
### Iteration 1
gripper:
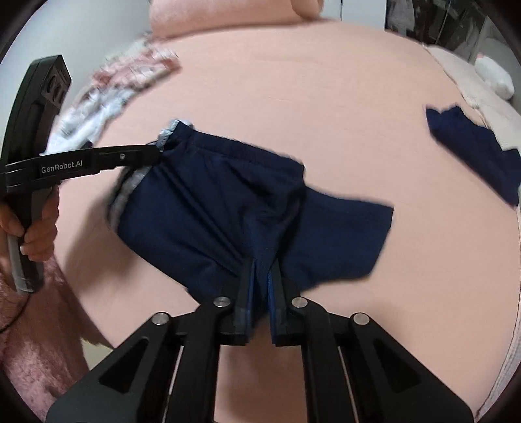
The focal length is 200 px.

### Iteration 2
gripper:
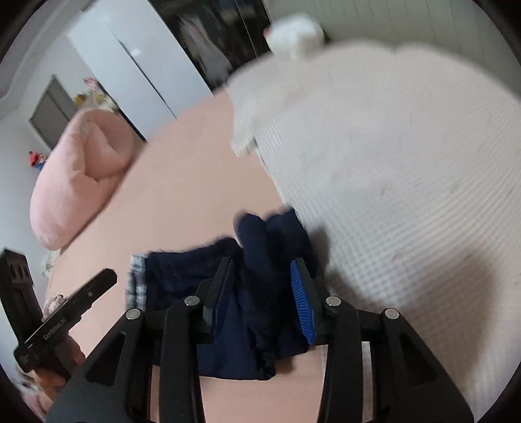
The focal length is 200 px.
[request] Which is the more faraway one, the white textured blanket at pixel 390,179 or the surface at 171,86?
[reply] the surface at 171,86
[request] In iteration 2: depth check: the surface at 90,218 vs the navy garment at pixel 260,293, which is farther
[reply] the surface at 90,218
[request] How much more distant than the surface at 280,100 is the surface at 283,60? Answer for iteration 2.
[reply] 7 inches
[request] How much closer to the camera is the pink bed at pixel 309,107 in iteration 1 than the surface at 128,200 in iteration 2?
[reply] 13 inches
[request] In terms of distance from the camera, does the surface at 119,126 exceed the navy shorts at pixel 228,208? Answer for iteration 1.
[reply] yes
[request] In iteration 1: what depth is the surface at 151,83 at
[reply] 13 inches
